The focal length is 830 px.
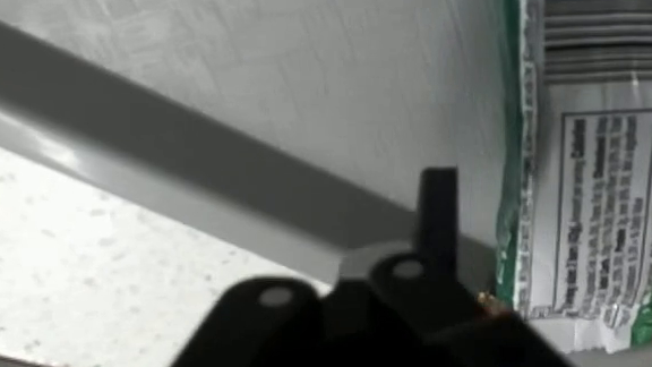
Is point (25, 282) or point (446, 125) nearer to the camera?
point (446, 125)

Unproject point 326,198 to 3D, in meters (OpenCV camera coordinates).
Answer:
(0.001, 0.004, 0.205)

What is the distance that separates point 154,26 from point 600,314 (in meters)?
0.124

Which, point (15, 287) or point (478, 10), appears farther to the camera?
point (15, 287)

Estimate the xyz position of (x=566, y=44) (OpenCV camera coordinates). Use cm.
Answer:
(4.8, -2.8, 15.9)

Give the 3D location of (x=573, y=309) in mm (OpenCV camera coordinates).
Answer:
(60, 31, 196)

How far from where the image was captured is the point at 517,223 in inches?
7.31

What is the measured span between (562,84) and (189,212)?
90 mm

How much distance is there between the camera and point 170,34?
0.191m

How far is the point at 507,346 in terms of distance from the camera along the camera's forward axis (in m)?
0.095

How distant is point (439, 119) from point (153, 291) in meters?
0.096

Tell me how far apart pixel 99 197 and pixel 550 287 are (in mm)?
116

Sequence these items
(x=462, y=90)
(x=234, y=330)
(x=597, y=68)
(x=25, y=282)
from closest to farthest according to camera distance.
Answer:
1. (x=234, y=330)
2. (x=597, y=68)
3. (x=462, y=90)
4. (x=25, y=282)

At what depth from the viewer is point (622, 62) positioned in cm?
16.0

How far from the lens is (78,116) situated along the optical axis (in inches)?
7.62

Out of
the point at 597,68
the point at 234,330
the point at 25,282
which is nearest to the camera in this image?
the point at 234,330

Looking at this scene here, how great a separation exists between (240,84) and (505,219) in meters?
0.070

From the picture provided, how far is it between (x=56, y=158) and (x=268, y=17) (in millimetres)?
56

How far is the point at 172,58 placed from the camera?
7.64 inches

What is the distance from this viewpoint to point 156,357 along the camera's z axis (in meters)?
0.254

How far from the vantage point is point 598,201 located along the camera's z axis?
0.588 ft

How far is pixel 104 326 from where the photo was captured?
24.9 cm

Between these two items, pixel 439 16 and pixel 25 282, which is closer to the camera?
pixel 439 16
